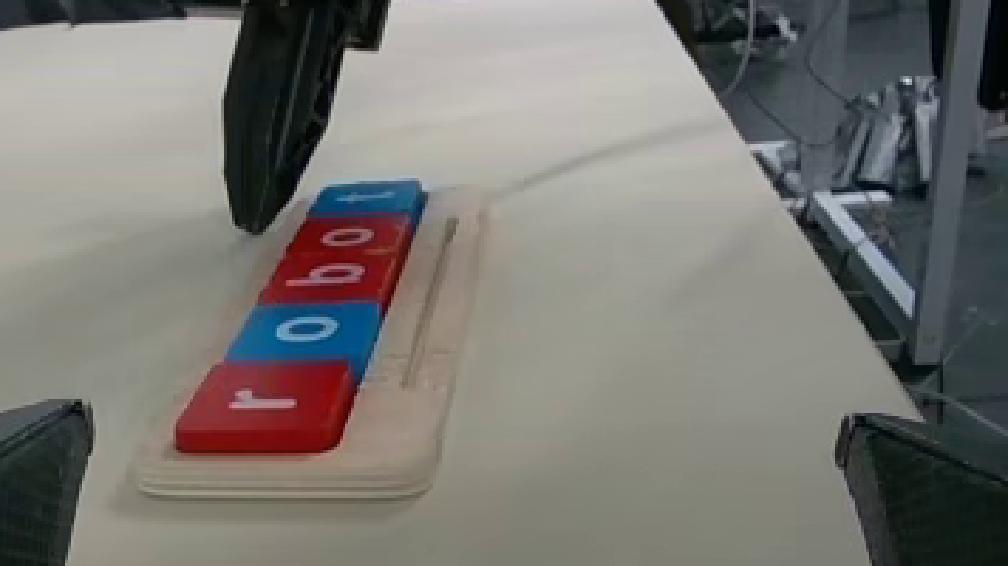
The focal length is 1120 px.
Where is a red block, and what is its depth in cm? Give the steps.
Position in the image: (253, 406)
Edges: (188, 408), (349, 408)
Span in the image = 349 - 188 = 161 px
Physical span ~ 3.6 cm
Distance from the camera = focal length * physical span / span in the image = 1120 * 3.6 / 161 = 25.0 cm
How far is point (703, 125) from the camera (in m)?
0.437
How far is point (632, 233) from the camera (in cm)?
34.4
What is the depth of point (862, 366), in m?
0.258
